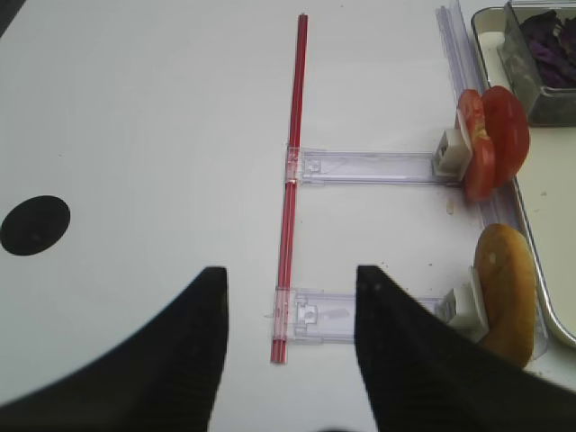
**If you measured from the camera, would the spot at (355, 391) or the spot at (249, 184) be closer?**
spot at (355, 391)

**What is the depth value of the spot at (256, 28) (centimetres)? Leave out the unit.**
50.7

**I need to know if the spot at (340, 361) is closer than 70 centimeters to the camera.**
yep

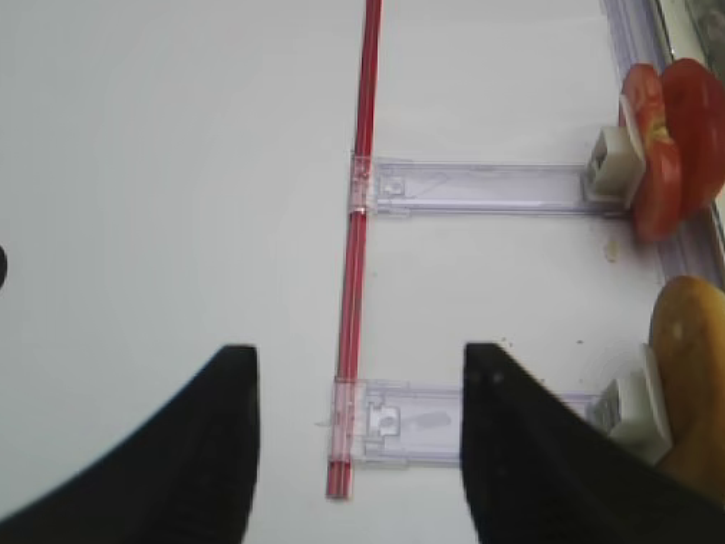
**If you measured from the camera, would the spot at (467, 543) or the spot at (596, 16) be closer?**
spot at (467, 543)

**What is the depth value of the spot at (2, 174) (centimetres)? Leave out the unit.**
41.3

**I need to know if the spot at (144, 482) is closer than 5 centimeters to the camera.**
nope

